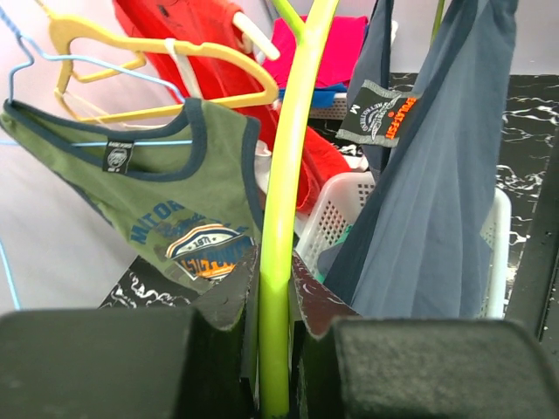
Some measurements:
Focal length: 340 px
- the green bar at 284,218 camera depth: 10.7 centimetres
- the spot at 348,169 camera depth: 59.1 centimetres
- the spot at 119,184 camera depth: 47.4 centimetres
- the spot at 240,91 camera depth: 38.0 centimetres
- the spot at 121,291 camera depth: 74.4 centimetres
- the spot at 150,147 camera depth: 41.3 centimetres
